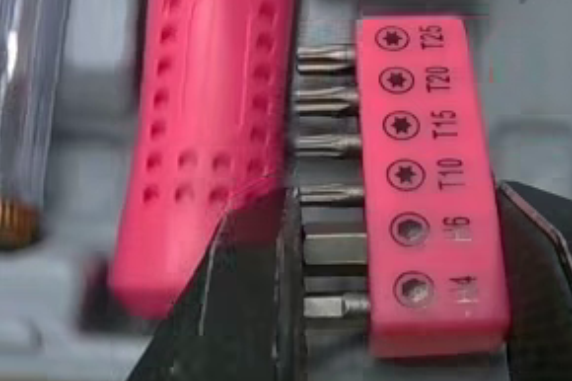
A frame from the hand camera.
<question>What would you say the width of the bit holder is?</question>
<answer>Probably around 1.5 centimetres.</answer>
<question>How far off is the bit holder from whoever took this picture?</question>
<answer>Approximately 9.8 centimetres.</answer>
